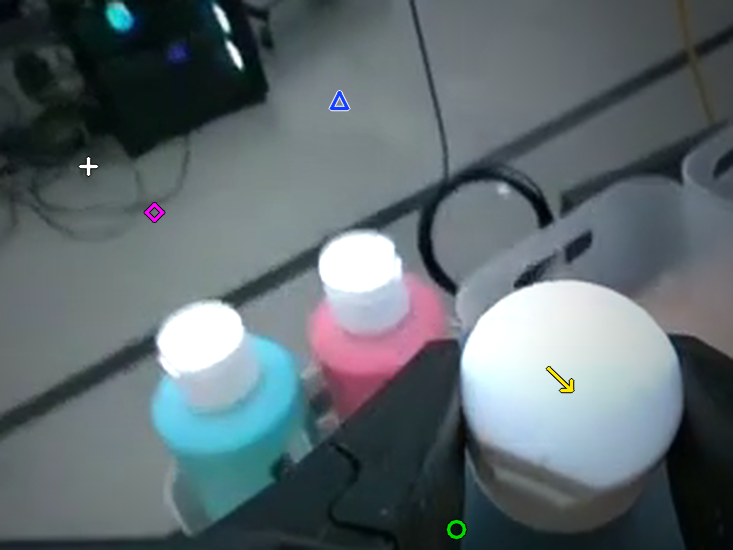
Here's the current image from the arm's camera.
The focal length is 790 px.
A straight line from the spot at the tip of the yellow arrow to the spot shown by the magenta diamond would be 217 cm long.
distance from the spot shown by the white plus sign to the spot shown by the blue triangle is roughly 75 cm
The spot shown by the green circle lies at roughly 9 cm from the camera.
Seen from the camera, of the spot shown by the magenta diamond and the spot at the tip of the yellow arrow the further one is the spot shown by the magenta diamond.
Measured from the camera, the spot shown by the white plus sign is 242 cm away.
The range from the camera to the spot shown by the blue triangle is 242 cm.
